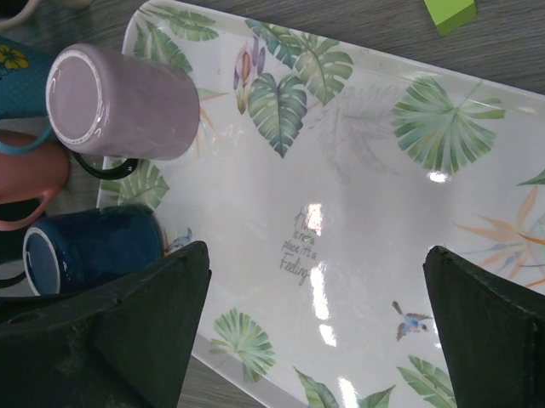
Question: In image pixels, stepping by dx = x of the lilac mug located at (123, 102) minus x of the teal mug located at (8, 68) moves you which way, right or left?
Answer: right

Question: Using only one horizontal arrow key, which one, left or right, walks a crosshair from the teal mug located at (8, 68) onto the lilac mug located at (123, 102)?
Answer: right

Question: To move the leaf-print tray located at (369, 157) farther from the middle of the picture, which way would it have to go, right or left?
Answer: right

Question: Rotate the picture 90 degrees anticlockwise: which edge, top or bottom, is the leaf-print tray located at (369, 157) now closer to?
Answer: top

